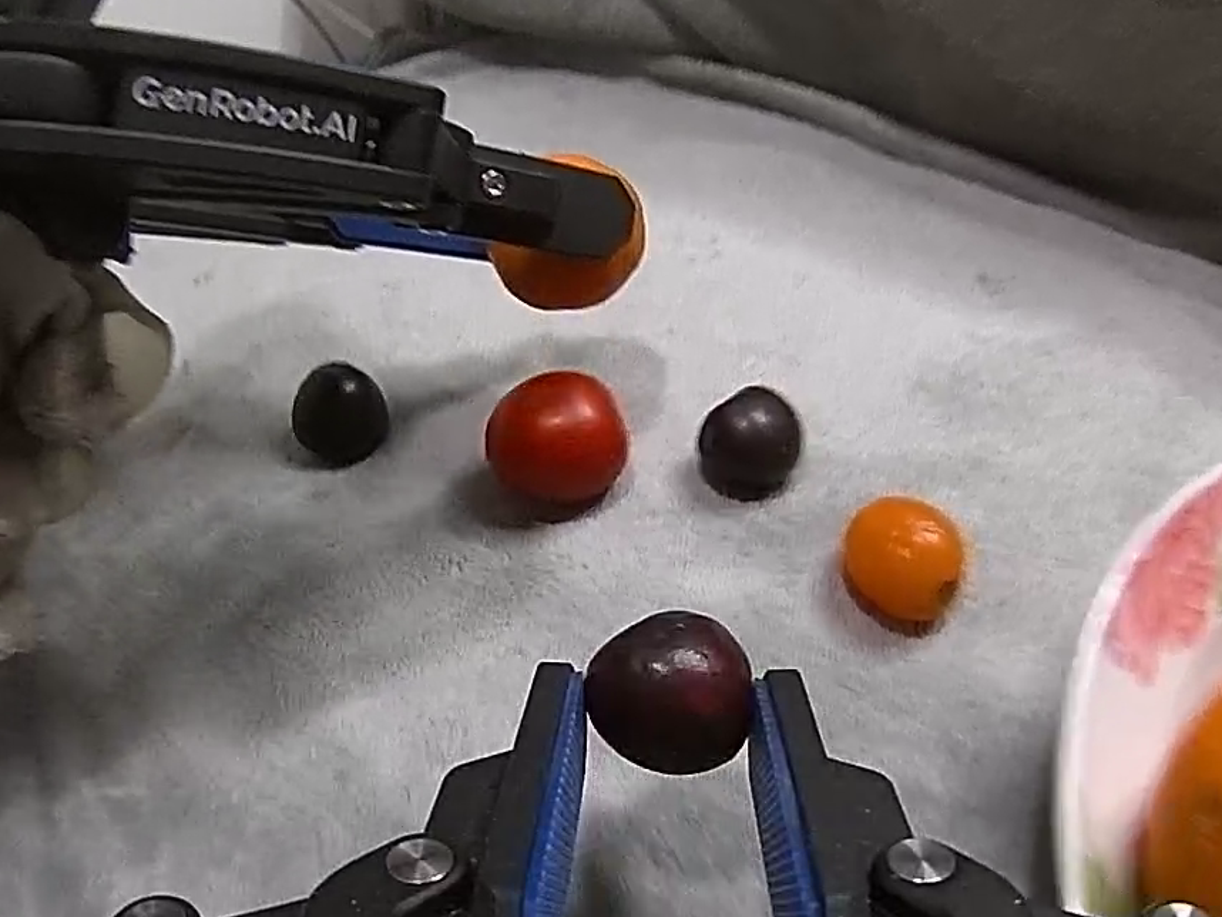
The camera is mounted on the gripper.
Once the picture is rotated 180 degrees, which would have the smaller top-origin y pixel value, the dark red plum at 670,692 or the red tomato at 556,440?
the dark red plum
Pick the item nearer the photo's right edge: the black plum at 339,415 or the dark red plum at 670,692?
the dark red plum
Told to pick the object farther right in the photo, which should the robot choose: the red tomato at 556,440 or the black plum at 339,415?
the red tomato
